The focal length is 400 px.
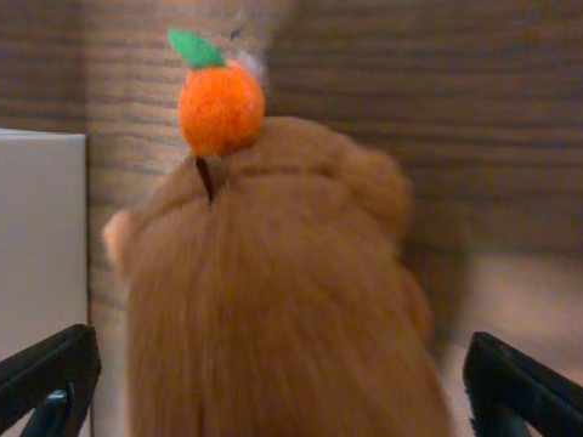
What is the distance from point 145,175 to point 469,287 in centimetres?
11.7

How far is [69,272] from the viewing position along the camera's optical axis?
0.139m

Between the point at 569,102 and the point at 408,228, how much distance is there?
0.057 meters

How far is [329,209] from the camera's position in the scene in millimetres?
114

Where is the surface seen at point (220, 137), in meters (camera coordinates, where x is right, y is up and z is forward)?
(-0.021, 0.023, 0.113)

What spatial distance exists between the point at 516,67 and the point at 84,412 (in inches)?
5.78

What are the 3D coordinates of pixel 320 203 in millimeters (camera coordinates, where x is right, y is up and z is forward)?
(8, 4, 114)

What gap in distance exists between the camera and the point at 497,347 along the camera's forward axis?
8.4 centimetres

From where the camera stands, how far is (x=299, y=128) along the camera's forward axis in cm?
12.2

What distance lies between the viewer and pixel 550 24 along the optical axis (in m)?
0.112

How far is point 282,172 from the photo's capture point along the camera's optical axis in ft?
0.378

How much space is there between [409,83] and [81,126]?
11.3 centimetres

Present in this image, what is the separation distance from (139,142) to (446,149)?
0.335ft

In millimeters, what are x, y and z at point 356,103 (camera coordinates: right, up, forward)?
(20, 36, 124)

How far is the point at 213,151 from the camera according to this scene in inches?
4.54

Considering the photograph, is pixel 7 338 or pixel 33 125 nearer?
pixel 7 338

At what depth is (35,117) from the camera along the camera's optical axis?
13.9 cm

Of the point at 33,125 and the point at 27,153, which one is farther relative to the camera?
the point at 33,125

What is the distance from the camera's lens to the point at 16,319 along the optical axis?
119 mm

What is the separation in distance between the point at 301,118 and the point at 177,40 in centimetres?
4.7
